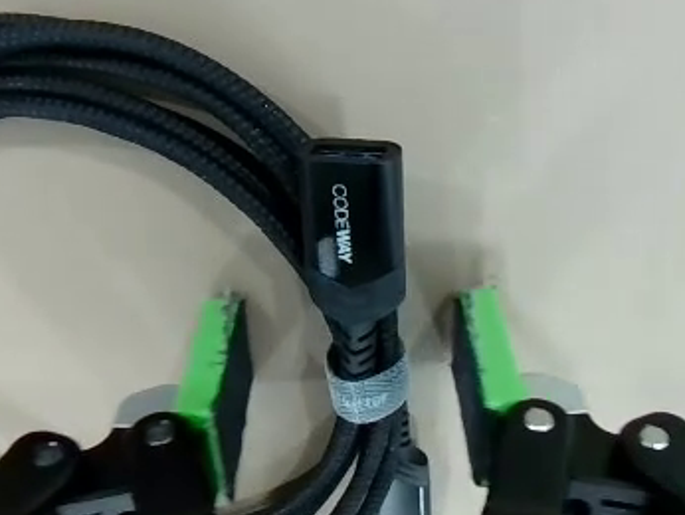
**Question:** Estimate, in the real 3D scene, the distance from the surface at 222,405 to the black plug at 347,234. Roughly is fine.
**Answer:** 4 cm.

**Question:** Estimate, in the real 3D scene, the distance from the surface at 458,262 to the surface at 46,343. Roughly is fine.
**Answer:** 10 cm.

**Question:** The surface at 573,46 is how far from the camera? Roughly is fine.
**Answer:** 13 cm.

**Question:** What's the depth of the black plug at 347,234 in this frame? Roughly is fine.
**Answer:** 12 cm.

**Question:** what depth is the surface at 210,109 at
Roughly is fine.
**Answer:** 13 cm.

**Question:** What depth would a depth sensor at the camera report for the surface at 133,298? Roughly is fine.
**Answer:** 15 cm.

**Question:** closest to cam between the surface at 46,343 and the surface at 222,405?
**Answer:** The surface at 222,405.

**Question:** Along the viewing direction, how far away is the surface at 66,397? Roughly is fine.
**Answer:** 16 cm.

